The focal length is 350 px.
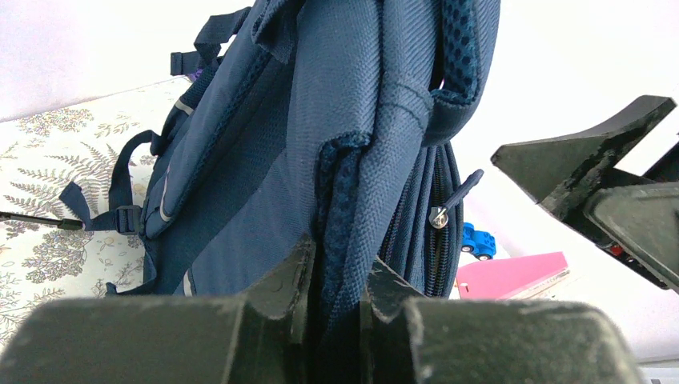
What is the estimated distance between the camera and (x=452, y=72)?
0.359 feet

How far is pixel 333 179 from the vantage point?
0.106 meters

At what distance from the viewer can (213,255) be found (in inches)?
8.95

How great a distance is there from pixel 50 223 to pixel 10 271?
5.9 centimetres

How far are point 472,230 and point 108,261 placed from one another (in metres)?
0.641

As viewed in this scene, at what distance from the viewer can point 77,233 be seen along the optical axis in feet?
1.299

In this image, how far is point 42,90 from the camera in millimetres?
423

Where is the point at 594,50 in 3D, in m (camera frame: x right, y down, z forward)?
(0.423, -0.244, 0.568)

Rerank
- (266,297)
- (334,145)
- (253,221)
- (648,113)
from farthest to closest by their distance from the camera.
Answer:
(648,113) > (253,221) > (334,145) > (266,297)

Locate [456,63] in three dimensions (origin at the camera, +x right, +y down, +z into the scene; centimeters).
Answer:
(3.6, -4.2, 10.8)

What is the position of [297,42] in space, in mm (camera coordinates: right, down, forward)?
(-18, -62, 137)

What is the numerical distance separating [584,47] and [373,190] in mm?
671

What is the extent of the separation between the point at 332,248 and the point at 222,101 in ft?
0.463

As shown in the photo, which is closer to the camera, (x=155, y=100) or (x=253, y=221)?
(x=253, y=221)

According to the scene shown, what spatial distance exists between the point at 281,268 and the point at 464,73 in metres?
0.082

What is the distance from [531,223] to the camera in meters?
0.767

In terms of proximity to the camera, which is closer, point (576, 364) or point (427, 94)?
point (576, 364)

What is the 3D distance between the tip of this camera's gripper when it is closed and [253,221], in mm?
63

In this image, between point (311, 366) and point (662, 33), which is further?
point (662, 33)

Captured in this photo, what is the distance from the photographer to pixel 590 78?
1.930 feet

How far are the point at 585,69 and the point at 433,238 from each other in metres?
0.601

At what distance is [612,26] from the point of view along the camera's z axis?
0.543m

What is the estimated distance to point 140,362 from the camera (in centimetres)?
3.1

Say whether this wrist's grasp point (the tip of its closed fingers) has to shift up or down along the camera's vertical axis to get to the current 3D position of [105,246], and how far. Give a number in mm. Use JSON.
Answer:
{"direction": "down", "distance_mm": 42}

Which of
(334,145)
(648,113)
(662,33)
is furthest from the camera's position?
(662,33)

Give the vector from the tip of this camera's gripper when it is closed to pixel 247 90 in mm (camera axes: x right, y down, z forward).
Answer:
(-50, -77, 40)

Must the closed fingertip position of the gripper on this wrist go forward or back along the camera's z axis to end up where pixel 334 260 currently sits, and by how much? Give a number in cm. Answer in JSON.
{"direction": "back", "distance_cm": 5.3}
